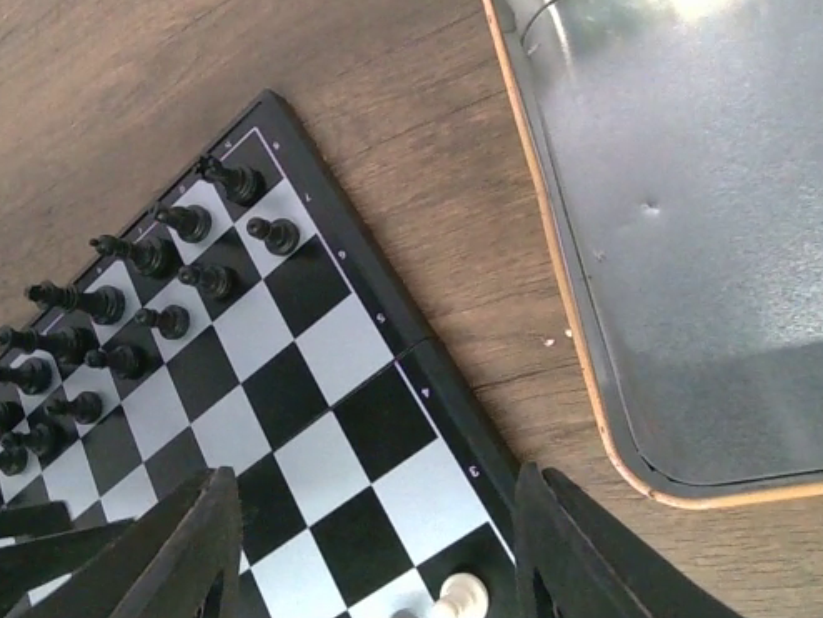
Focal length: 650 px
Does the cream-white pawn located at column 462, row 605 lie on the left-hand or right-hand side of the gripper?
It's right for the cream-white pawn located at column 462, row 605.
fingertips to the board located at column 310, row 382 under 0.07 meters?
no
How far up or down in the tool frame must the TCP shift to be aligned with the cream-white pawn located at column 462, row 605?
The gripper should go 0.109 meters down.
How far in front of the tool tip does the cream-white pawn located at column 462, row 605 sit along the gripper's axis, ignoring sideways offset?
About 0.068 meters, forward only.
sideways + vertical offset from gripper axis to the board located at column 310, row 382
It's 0.025 meters left and 0.076 meters down.
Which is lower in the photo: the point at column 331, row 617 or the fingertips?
In the photo, the point at column 331, row 617 appears lower than the fingertips.
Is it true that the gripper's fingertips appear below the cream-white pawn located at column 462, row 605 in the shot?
No.
